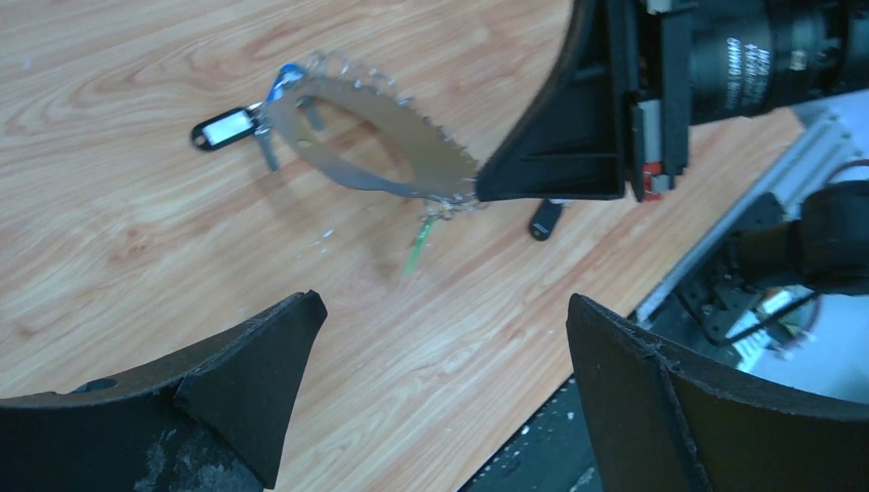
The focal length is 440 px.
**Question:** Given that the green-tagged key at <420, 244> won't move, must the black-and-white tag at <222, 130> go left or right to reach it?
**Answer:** Right.

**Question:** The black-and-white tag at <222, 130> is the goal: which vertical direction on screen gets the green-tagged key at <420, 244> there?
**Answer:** Up.

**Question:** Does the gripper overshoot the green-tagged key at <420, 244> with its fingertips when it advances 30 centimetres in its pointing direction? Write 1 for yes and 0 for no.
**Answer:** 1

